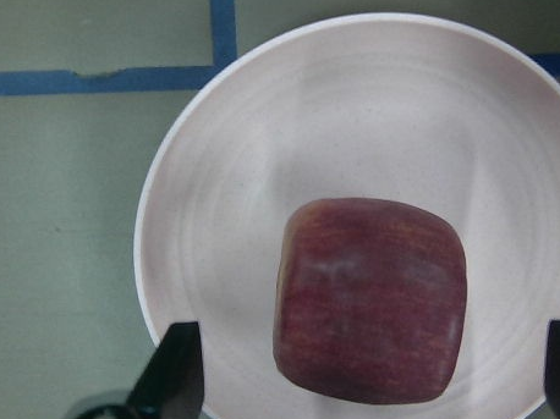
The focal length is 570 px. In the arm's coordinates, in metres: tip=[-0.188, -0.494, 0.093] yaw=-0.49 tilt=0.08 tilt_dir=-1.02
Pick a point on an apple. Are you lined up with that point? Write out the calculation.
Apple: at (372, 297)
Spot straight below the gripper: (364, 303)
Gap right in the image ≈ 0.003 m
Gap up in the image ≈ 0.001 m
Image right, in the arm's axes = (cos(yaw), sin(yaw)) = (cos(-0.49), sin(-0.49)) = (0.882, -0.471)
Image up, in the arm's axes = (-sin(yaw), cos(yaw)) = (0.471, 0.882)
Move = gap right × image right + gap up × image up = 0.003 × (0.882, -0.471) + 0.001 × (0.471, 0.882) = (0.003, -0.001) m
Goal = tip + move = (-0.188, -0.494) + (0.003, -0.001) = (-0.185, -0.495) m
Distance to move = √(0.003² + (-0.001)²) = 0.003 m
Lined up (within 0.02 m)? 0.003 < 0.02, so yes
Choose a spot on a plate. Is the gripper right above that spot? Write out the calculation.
Plate: at (415, 109)
Spot straight below the gripper: (364, 303)
Gap right in the image ≈ 0.028 m
Gap up in the image ≈ 0.054 m
Image right, in the arm's axes = (cos(yaw), sin(yaw)) = (cos(-0.49), sin(-0.49)) = (0.882, -0.471)
Image up, in the arm's axes = (-sin(yaw), cos(yaw)) = (0.471, 0.882)
Move = gap right × image right + gap up × image up = 0.028 × (0.882, -0.471) + 0.054 × (0.471, 0.882) = (0.050, 0.034) m
Goal = tip + move = (-0.188, -0.494) + (0.050, 0.034) = (-0.138, -0.460) m
Distance to move = √(0.050² + 0.034²) = 0.060 m
Lined up (within 0.02 m)? 0.060 ≥ 0.02, so no
